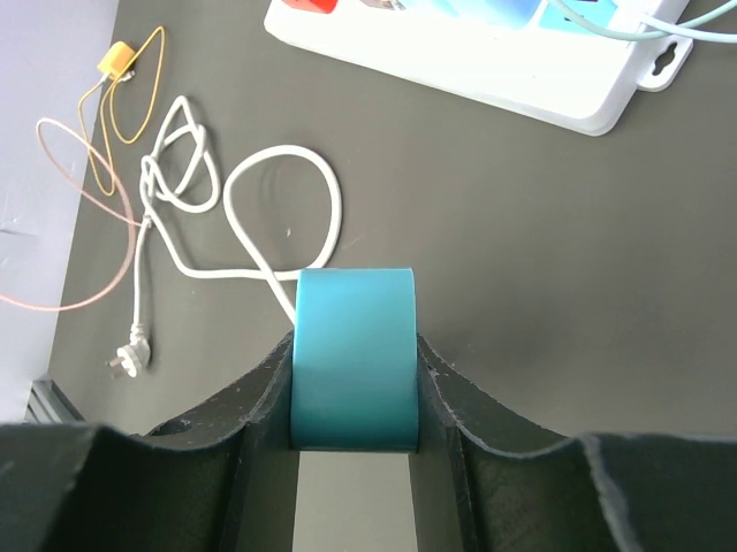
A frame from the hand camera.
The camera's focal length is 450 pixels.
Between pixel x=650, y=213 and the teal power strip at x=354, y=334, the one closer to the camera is the teal power strip at x=354, y=334.
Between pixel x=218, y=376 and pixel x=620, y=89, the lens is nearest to pixel x=620, y=89.
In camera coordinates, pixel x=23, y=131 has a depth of 29.2 inches.
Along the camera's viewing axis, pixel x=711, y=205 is 7.2 inches out.
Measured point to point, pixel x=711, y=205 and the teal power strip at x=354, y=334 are 6.6 inches apart.
